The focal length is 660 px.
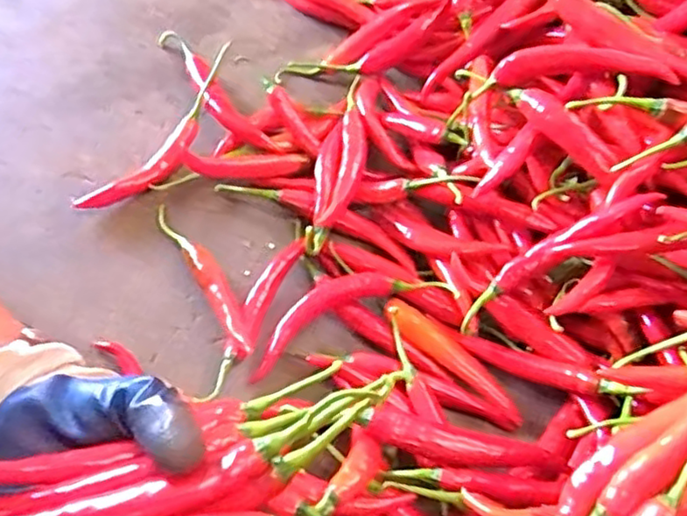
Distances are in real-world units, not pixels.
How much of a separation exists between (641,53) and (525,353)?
0.208 meters

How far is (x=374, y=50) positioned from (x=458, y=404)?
13.38 inches

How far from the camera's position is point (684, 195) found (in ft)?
1.303

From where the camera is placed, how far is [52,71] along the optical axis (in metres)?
0.584

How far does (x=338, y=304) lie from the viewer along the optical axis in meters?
0.452

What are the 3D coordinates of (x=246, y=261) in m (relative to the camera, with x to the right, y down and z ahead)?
(-0.071, 0.003, 0.487)

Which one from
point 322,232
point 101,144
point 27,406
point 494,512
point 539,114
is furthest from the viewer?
point 101,144

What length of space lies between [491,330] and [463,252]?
5.9cm

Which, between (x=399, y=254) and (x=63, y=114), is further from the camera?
(x=63, y=114)

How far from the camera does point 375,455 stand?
0.381 metres

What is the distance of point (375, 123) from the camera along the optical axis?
532 millimetres

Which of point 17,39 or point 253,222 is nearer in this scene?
point 253,222

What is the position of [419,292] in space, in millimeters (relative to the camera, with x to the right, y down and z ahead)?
(54, 24, 462)

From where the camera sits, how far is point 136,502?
253 mm

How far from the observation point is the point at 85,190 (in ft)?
1.706

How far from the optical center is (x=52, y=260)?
0.488 meters

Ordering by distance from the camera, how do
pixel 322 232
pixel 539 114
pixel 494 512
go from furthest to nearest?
pixel 322 232 → pixel 539 114 → pixel 494 512

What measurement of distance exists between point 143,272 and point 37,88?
208 mm

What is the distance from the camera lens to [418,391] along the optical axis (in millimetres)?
422

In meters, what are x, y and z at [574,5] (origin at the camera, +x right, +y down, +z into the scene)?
(0.160, -0.174, 0.452)

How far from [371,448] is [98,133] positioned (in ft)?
1.131

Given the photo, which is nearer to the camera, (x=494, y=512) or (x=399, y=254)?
(x=494, y=512)

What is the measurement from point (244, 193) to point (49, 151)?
161 mm
